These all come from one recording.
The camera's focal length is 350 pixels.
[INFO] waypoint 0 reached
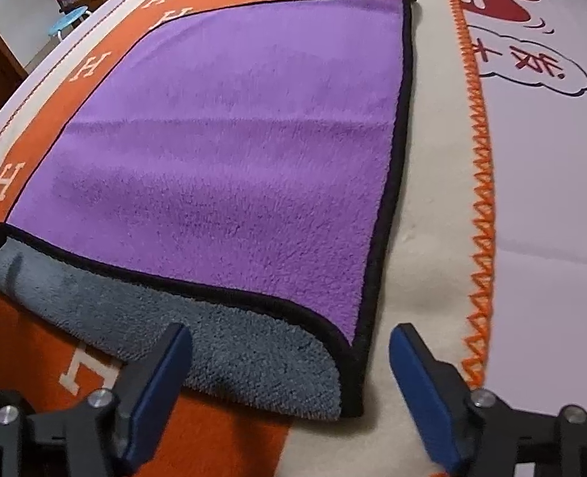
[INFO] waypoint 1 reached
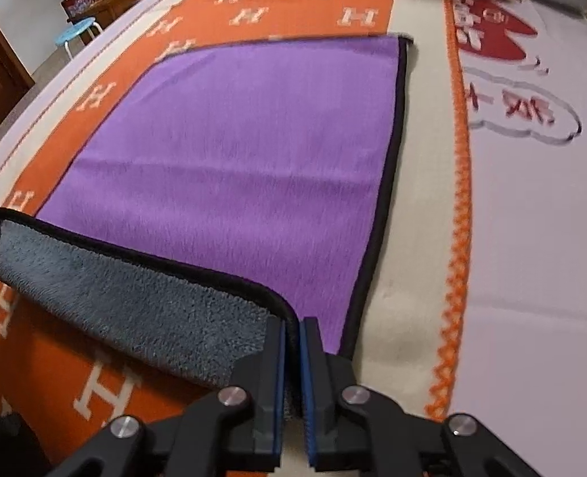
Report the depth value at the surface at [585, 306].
Looks like 5.9 in.
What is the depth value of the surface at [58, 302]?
Somewhere near 6.4 in.
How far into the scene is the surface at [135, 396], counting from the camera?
Around 6.7 in.
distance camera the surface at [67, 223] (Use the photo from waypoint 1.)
It's about 9.7 in away.
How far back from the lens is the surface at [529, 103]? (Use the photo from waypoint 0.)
7.5 in.
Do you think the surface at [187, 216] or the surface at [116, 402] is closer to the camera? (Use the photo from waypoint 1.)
Looks like the surface at [116, 402].
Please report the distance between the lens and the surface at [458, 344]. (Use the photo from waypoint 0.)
Maybe 5.2 in.
